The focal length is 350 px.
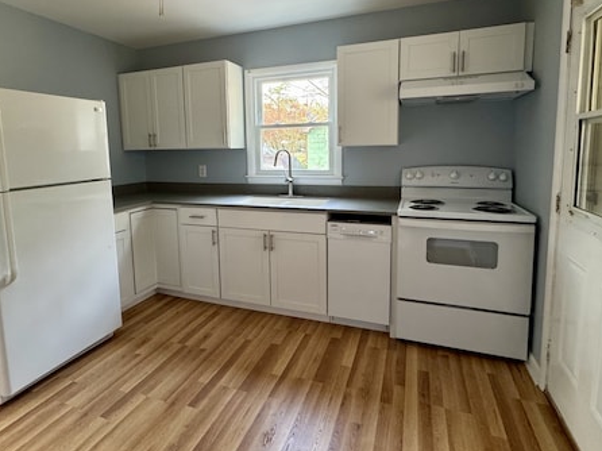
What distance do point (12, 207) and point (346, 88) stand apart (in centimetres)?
230

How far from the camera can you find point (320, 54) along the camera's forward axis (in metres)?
3.02

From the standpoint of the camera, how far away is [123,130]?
11.3ft

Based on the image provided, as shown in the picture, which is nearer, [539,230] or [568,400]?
[568,400]

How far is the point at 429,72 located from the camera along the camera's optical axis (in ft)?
8.16

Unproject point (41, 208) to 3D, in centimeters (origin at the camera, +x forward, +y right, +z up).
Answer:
(191, -148, 10)

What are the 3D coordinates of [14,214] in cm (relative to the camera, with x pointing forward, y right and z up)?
(177, -152, 7)

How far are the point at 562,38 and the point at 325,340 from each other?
2252 millimetres

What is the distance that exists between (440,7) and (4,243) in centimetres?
332

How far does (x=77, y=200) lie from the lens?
2.13m

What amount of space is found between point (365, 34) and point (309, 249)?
6.06ft

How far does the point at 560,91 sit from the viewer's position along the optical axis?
71.2 inches

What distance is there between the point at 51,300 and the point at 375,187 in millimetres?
2501

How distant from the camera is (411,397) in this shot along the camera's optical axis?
2090mm

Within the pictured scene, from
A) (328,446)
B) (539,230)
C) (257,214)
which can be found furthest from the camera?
(257,214)

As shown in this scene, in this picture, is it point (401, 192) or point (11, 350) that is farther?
point (401, 192)

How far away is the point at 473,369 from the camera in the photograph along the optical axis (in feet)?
7.70

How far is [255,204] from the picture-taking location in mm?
2835

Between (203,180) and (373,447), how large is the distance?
9.03ft

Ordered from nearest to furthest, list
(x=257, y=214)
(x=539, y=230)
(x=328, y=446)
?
(x=328, y=446) < (x=539, y=230) < (x=257, y=214)

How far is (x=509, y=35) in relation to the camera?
2.30 m

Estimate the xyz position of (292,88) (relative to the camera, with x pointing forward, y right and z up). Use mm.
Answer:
(3220, -92, 1307)

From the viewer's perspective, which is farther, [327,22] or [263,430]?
[327,22]
